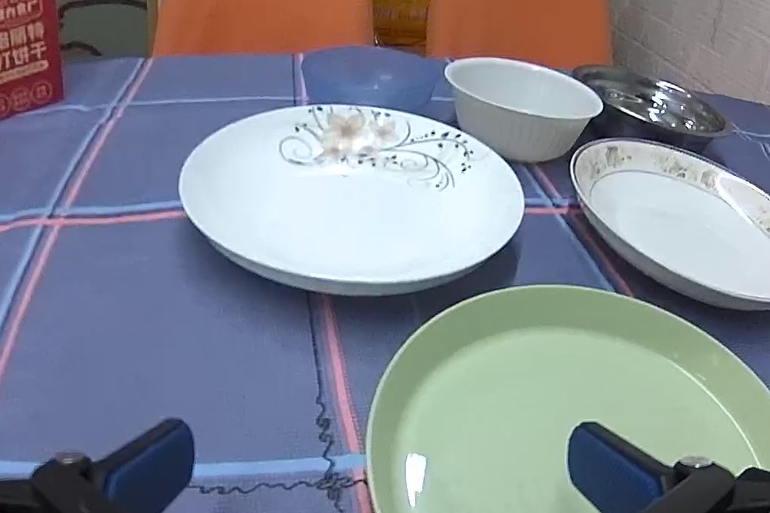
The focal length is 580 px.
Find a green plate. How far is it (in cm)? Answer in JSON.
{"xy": [478, 405], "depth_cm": 22.2}
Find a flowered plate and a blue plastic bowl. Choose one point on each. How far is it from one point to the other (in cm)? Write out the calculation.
Flowered plate: at (319, 198), depth ≈ 32.7 cm
Blue plastic bowl: at (362, 76), depth ≈ 39.4 cm
Offset in the image plane ≈ 10.2 cm
Depth offset = 39.4 - 32.7 = 6.7 cm
Straight-line distance = sqrt(offset in the image plane^2 + depth offset^2) = sqrt(10.2^2 + 6.7^2) = 12.2 cm
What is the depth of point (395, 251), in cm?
29.5
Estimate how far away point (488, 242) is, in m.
0.273
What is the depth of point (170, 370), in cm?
22.1
